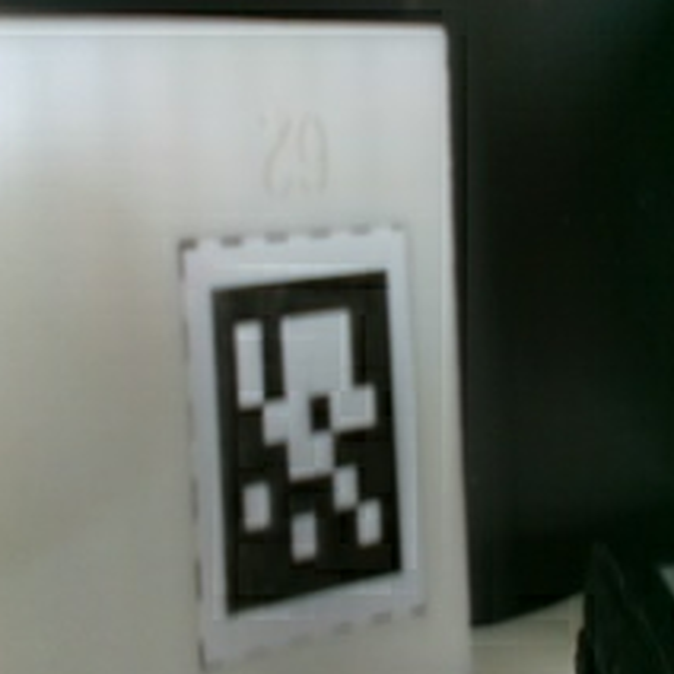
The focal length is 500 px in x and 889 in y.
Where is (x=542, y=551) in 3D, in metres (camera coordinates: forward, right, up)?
(0.150, 0.061, -0.036)

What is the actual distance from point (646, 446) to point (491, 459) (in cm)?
5.2

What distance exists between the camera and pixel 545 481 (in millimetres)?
150

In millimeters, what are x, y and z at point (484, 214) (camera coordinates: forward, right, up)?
(146, 43, 20)

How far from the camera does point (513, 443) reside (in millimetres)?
148

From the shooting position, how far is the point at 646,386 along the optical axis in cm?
15.6

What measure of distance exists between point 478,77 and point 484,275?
0.106 ft

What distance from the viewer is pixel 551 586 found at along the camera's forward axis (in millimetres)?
150

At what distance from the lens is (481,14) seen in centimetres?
14.5

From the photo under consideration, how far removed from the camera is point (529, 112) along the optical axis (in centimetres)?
14.8

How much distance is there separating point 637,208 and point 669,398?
0.117 feet

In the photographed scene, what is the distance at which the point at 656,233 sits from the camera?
6.15 inches

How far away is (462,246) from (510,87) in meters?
0.030

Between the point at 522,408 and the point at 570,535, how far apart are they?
0.088 feet

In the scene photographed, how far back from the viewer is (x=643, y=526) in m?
0.156

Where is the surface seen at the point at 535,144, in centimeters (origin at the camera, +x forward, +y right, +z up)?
(14.9, 5.9, 3.2)

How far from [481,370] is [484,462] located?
0.050 ft

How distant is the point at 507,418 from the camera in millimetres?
148
